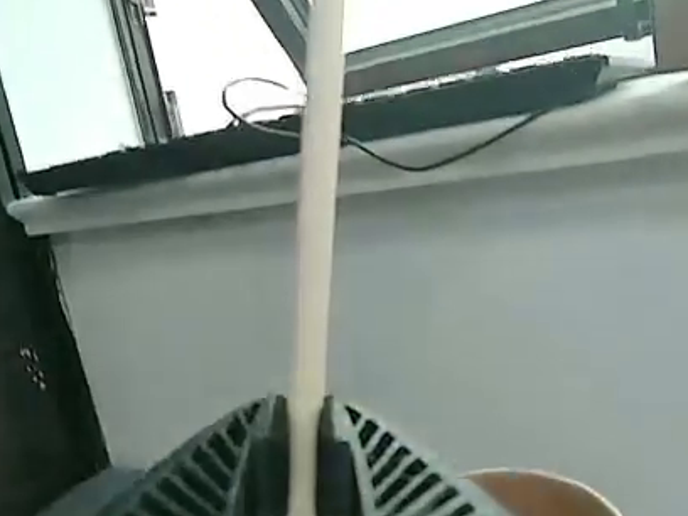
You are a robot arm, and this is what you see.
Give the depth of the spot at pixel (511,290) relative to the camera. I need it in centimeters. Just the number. 44.3
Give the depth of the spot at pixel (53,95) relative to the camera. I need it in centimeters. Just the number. 68.3
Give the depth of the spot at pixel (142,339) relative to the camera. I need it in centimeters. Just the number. 68.0
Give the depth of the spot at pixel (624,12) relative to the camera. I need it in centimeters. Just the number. 64.0
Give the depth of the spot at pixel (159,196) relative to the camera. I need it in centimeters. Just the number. 57.0
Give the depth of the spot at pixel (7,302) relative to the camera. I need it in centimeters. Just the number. 65.4
